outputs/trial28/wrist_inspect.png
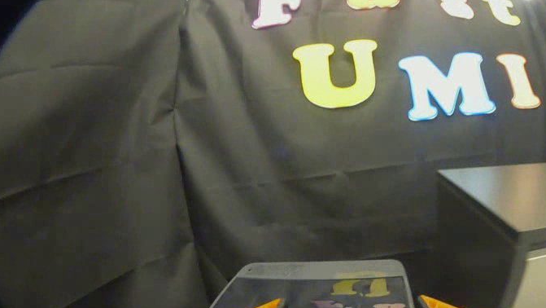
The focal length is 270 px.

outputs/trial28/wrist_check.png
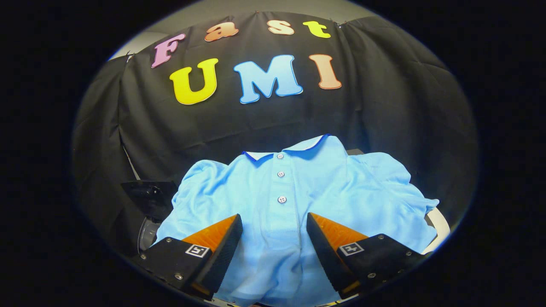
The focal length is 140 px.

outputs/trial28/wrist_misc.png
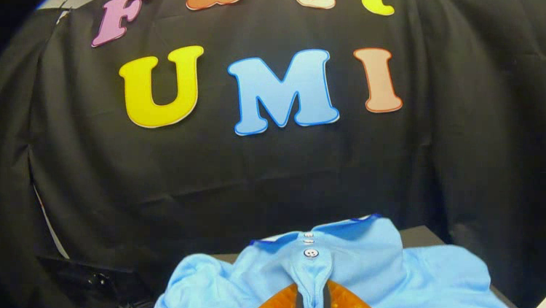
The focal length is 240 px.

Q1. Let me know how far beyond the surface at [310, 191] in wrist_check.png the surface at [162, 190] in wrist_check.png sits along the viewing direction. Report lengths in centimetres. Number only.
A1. 13.2

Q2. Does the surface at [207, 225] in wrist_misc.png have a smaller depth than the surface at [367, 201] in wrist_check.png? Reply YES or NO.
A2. NO

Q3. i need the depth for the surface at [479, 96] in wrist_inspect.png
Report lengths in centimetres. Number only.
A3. 68.2

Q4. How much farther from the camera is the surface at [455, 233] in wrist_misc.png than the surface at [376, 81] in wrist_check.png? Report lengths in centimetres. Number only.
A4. 17.2

